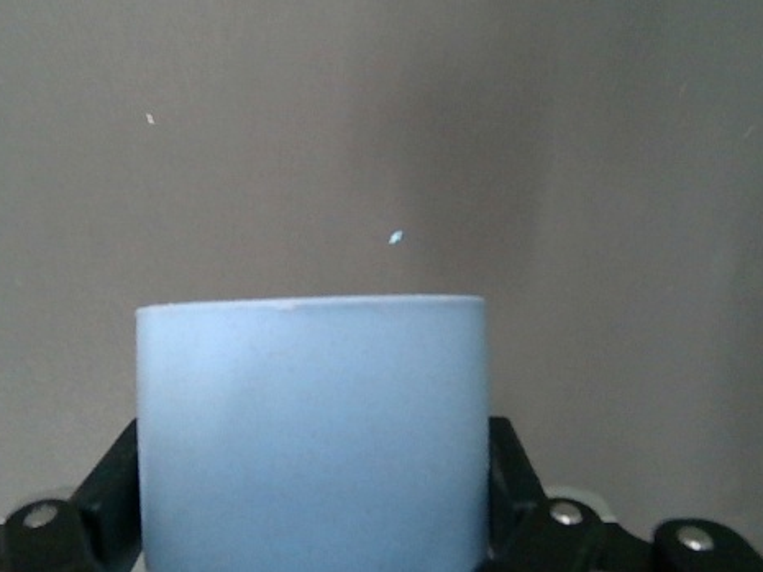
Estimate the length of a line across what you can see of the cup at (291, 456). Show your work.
True size: about 6.6 cm
Edge pixels: (140, 459), (486, 454)
Size in pixels = sqrt((486 - 140)^2 + (459 - 454)^2) = 346 px
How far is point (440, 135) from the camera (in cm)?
35.5
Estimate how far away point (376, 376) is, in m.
0.106
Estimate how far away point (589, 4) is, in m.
0.361
